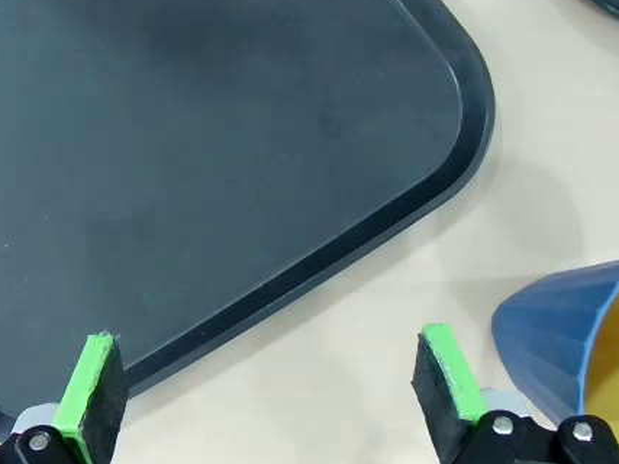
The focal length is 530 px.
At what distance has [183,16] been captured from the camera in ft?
0.851

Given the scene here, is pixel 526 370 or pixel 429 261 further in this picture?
pixel 429 261

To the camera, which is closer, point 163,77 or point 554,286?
point 554,286

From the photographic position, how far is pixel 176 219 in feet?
0.827

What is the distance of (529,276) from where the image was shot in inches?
9.81

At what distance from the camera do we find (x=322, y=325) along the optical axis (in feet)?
0.821

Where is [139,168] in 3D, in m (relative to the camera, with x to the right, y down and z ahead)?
(-0.085, -0.031, 0.254)

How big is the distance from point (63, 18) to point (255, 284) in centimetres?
18.8

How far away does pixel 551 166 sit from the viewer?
9.91 inches

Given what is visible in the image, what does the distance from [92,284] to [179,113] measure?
0.098 m

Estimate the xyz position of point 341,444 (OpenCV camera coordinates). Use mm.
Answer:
(17, 105, 246)

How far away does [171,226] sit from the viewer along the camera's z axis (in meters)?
0.252

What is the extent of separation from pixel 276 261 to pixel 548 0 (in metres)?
0.210

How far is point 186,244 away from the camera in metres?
0.251

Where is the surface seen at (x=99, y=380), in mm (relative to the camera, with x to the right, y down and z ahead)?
(-49, 36, 114)

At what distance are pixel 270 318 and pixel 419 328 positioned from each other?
0.072 m

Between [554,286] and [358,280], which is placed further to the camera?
[358,280]

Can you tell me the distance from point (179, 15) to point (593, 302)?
238 millimetres

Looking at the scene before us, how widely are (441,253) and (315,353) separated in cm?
7.7

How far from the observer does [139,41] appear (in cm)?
25.9

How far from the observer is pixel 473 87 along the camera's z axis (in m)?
0.247
